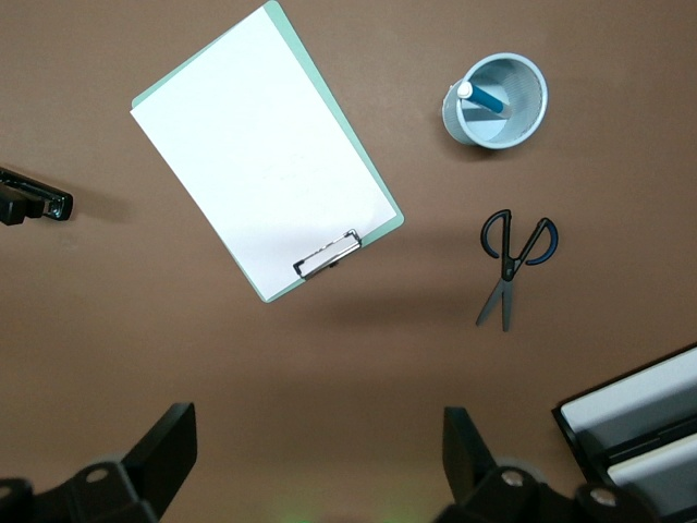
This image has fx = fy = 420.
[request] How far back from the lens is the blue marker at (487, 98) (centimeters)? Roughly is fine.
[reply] The depth is 44 cm.
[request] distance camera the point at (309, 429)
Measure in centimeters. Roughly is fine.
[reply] 62 cm or so.
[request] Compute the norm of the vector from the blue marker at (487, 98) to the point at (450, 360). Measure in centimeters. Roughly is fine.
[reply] roughly 34 cm
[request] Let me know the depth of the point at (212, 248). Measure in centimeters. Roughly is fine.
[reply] The camera is 56 cm from the point at (212, 248).
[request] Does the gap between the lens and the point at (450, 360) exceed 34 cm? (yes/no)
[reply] yes
